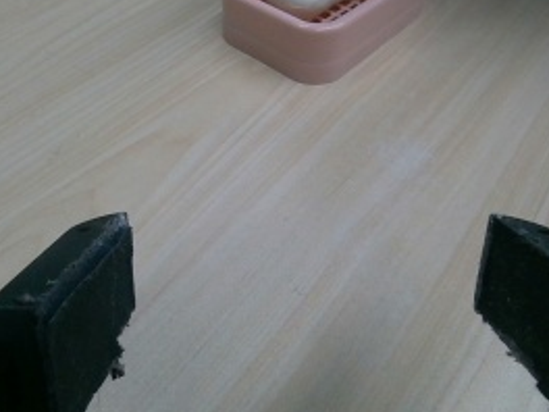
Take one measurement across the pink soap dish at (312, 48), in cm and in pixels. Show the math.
Physical span ≈ 11.9 cm
Opposite edges: (223, 21), (410, 21)
Span in pixels = 410 - 223 = 187 px
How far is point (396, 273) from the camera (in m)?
0.189
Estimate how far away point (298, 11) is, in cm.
24.3
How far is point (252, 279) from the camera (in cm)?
18.7
